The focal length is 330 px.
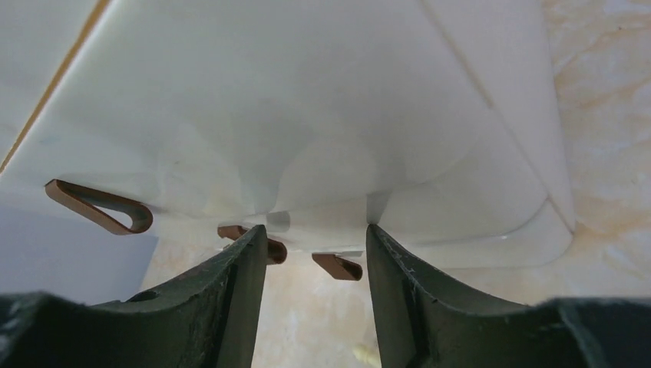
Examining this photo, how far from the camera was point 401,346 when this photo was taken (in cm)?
8.7

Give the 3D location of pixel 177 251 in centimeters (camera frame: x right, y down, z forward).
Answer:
(-22.6, 10.0, 50.5)

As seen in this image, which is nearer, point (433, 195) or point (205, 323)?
point (205, 323)

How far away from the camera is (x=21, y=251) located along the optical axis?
493 millimetres

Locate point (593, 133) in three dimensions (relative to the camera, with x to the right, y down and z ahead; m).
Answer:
(0.160, -0.031, 0.196)

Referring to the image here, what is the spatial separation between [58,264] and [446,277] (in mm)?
642

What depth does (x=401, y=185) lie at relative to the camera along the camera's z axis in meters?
0.107

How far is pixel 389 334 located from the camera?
0.329 ft

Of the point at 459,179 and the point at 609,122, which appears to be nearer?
the point at 459,179

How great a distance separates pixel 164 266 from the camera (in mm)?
519

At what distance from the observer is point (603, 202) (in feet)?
0.599

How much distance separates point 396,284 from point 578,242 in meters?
0.154

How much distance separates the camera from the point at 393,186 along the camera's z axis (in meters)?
0.108

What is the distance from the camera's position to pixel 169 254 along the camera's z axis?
52.1 cm

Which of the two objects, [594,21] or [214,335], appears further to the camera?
[594,21]

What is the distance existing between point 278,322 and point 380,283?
0.775ft

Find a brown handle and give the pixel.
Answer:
(338, 266)

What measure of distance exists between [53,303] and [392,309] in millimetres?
83
